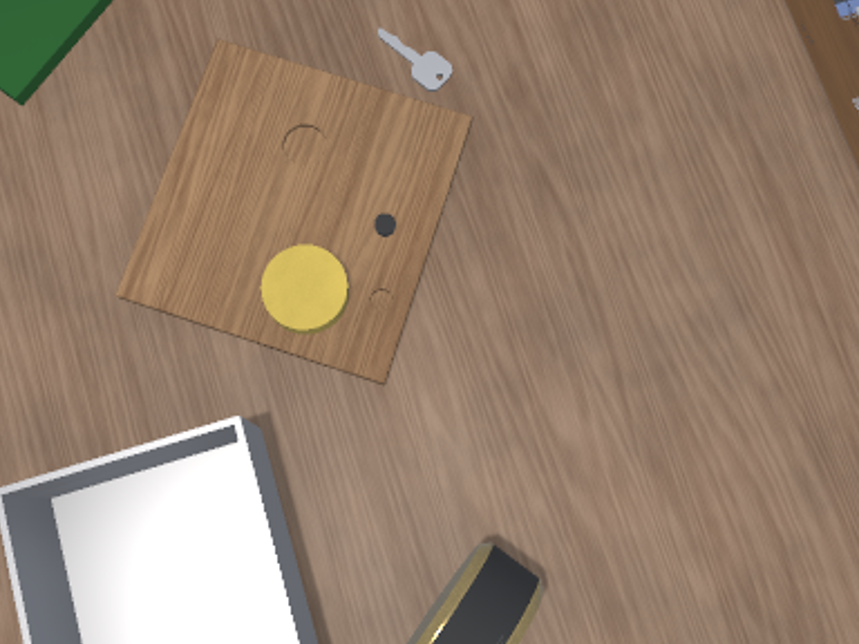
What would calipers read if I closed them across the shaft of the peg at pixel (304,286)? 4.3 cm
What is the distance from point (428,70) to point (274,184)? 10.5 cm
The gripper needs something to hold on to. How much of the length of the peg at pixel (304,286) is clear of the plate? 1.6 cm
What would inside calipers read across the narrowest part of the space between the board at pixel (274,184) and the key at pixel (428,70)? 0.9 cm
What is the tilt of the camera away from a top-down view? 10 degrees
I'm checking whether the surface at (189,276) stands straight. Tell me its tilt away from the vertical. 90 degrees
